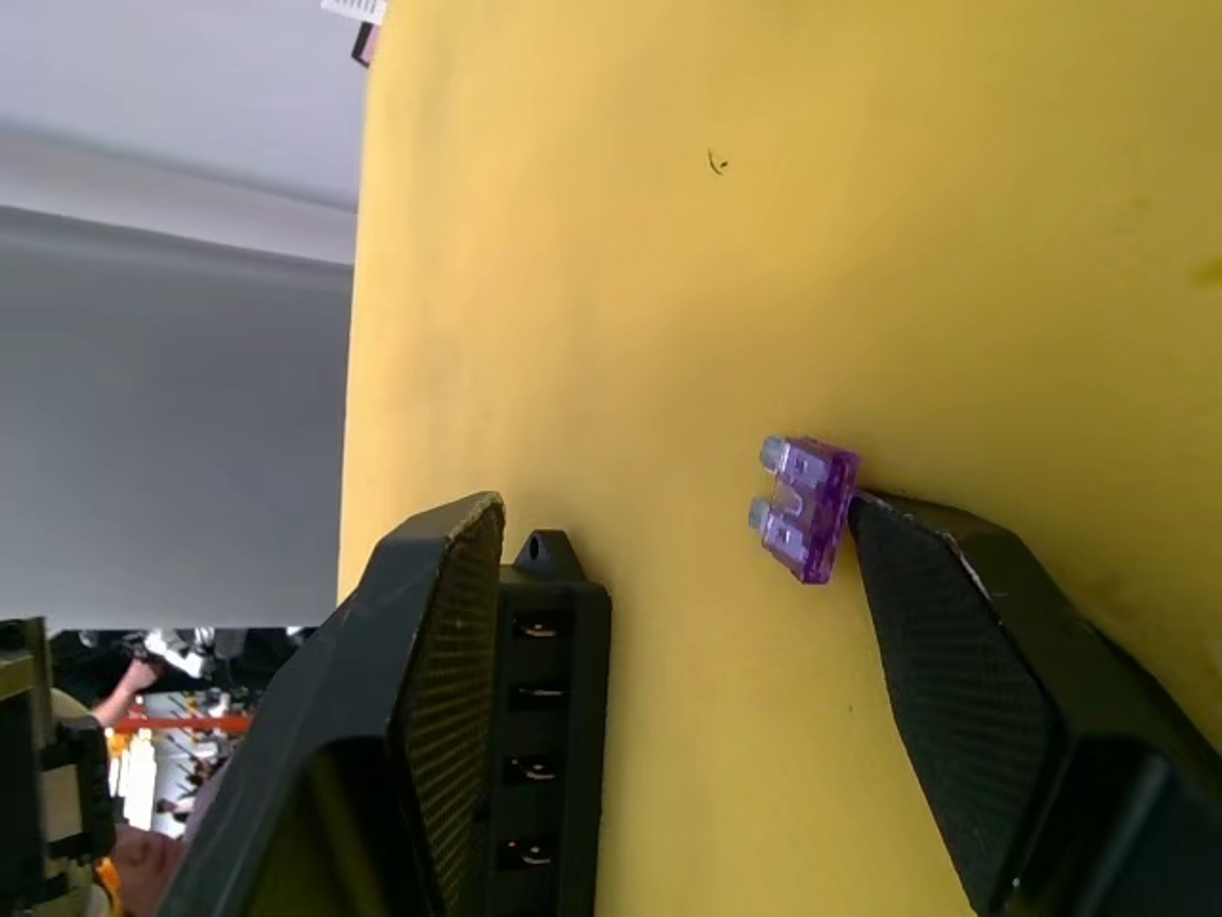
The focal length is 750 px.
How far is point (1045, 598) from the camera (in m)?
0.069
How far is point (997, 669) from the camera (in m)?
0.066
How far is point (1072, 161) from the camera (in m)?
0.073
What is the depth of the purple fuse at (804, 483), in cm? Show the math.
Actual span: about 1.6 cm
Endpoints: (783, 561), (816, 440)
Apparent span = sqrt((816 - 783)^2 + (561 - 440)^2) = 125 px
Distance = focal length * actual span / apparent span = 750 * 1.6 / 125 = 9.6 cm
